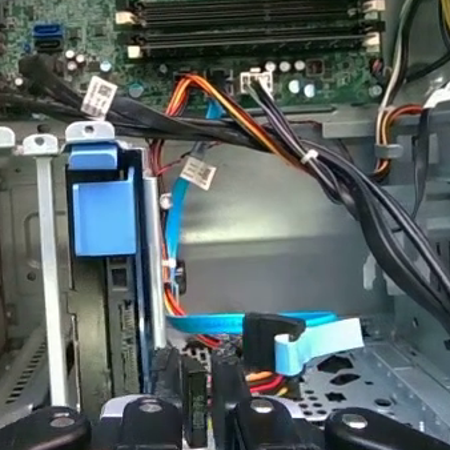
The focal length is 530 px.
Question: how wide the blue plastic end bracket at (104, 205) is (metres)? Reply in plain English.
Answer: The blue plastic end bracket at (104, 205) has a width of 0.022 m.

